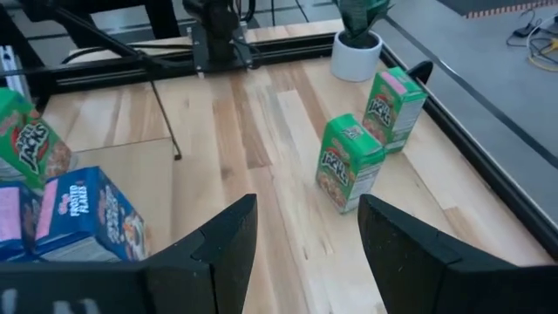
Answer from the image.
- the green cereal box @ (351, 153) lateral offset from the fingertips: Right 69 millimeters
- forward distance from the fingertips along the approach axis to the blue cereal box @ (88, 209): 55 millimeters
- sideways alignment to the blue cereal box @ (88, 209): Left 130 millimeters
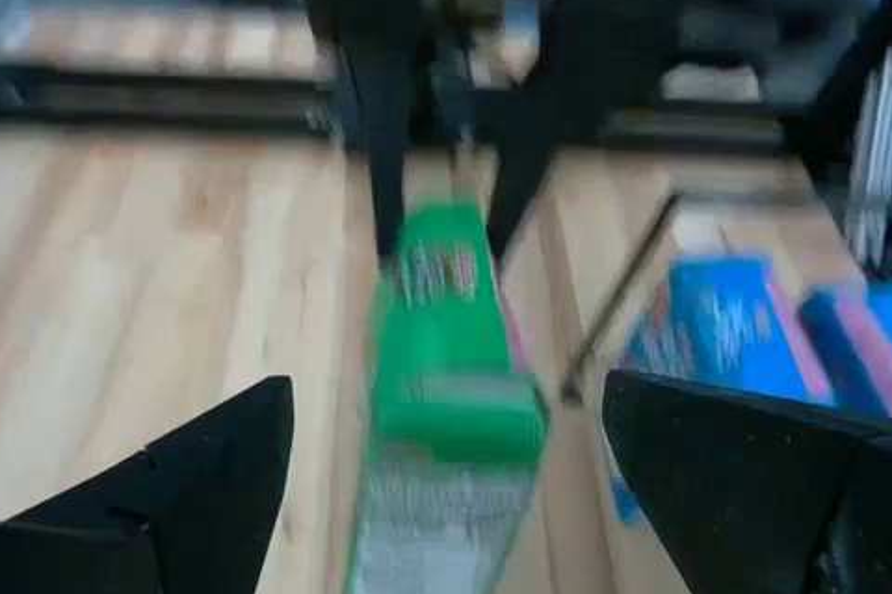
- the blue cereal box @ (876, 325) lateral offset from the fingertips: Right 175 millimeters
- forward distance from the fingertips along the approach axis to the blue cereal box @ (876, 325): 115 millimeters
